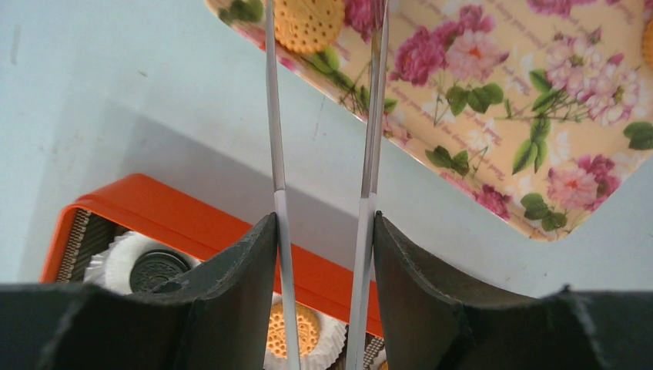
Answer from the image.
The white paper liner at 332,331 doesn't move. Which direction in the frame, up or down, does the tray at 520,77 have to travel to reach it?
down
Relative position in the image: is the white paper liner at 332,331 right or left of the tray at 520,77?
left
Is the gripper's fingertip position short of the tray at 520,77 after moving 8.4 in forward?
No.
